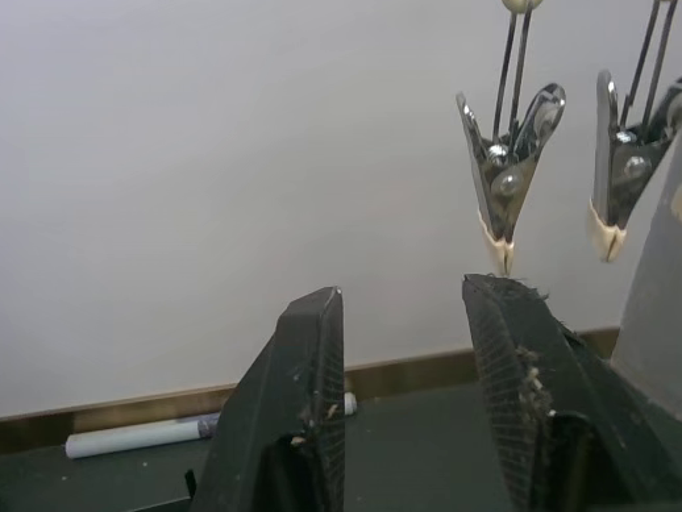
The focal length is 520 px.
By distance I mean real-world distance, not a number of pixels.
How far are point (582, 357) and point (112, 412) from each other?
1.098 meters

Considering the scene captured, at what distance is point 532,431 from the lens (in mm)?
64

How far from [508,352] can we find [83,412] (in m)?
1.104

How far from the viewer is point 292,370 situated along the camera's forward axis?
0.238 feet

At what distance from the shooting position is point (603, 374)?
0.217 ft

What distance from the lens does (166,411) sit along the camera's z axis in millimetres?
1034

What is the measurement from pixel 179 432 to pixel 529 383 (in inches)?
41.28

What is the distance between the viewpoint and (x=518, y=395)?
6.7 cm

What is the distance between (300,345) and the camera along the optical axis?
77 millimetres

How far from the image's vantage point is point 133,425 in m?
1.031

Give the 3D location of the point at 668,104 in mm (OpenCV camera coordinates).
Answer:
(104, -48, 159)

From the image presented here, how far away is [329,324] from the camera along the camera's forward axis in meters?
0.083

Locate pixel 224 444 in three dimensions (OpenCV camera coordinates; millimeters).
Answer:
(-14, 23, 64)

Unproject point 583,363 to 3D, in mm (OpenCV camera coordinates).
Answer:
(33, 15, 67)

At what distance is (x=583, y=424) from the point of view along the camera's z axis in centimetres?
6.1

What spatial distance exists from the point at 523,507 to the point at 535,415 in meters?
0.013
